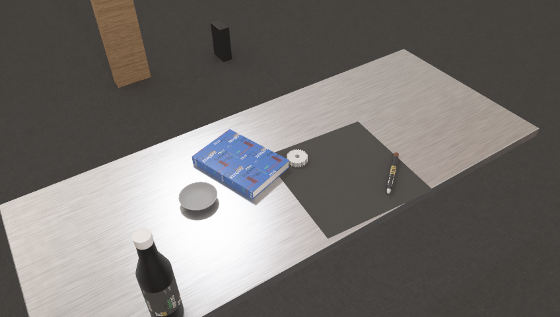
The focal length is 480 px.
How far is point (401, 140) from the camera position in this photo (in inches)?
49.54

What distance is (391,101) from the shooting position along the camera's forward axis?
1388 mm

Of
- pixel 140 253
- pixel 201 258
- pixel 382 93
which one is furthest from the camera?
pixel 382 93

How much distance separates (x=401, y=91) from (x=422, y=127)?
0.175 m

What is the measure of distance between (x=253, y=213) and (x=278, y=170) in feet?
0.432

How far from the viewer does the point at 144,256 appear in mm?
757

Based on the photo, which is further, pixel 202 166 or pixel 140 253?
pixel 202 166

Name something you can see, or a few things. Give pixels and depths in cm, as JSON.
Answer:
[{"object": "marker", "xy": [392, 173], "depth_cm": 114.8}, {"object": "bowl", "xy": [197, 195], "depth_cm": 111.8}, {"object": "gear", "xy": [297, 158], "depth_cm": 119.4}, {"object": "bottle", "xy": [156, 277], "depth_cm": 78.2}]

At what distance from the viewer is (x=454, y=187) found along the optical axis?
240.2cm

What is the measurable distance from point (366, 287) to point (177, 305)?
127.8 cm

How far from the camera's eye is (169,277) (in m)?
0.802

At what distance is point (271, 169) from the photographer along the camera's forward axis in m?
1.151

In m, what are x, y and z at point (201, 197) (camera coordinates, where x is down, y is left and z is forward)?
(0.090, 0.184, 1.114)

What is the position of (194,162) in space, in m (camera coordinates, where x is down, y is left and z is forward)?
(0.009, 0.214, 1.197)

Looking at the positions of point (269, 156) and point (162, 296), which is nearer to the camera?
point (162, 296)

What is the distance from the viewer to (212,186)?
3.673 ft

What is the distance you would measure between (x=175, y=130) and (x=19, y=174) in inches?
33.50

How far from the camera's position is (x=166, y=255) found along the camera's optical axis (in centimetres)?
99.7
